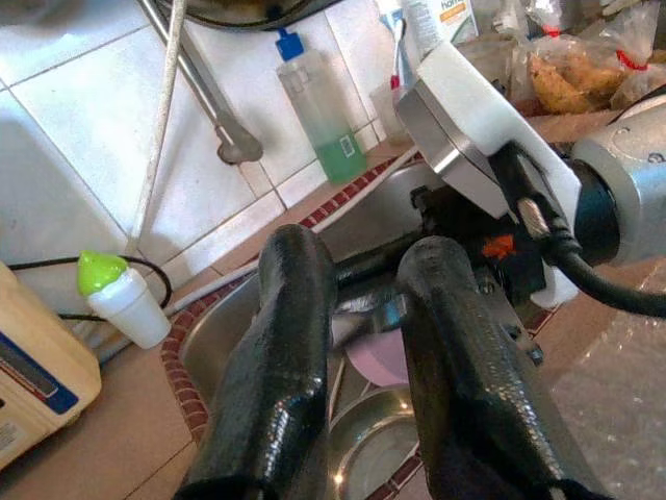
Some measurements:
> How far does the camera sit from the steel bowl near (367, 444)? Answer in cm. No need to be exact. Format: JSON
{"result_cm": 38}
> Give me the depth of pixel (616, 48). Answer in cm. No need to be exact. Format: JSON
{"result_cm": 41}
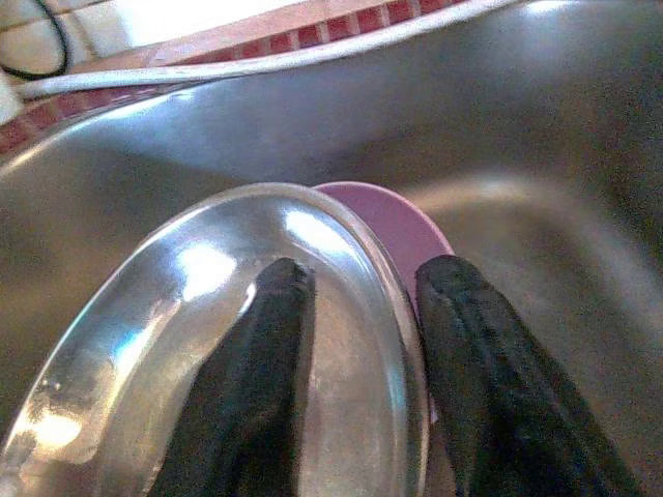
> How far does the camera sit from pixel (146, 44)? Answer in cm. No need to be exact. Format: JSON
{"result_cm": 33}
> Give me the depth of pixel (51, 24). Answer in cm. No need to be exact. Format: JSON
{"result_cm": 29}
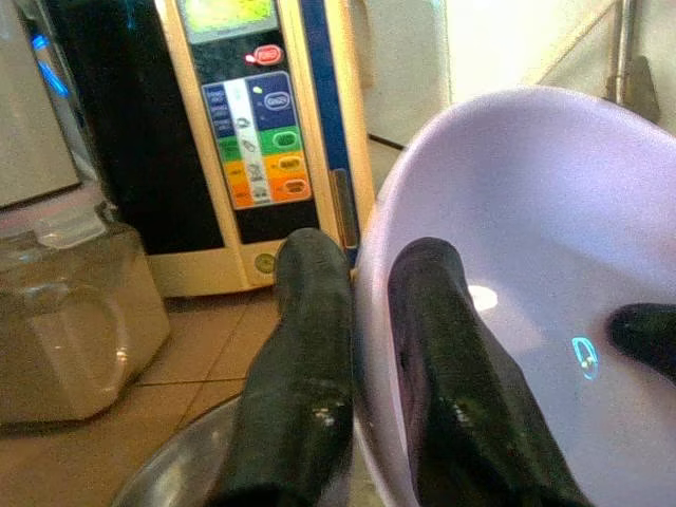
> How far does the camera sit from the metal bowl near (180, 469)? Answer in cm. No need to be exact. Format: JSON
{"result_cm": 20}
> Give me the depth of pixel (125, 147). Answer in cm. No need to be exact. Format: JSON
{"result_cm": 35}
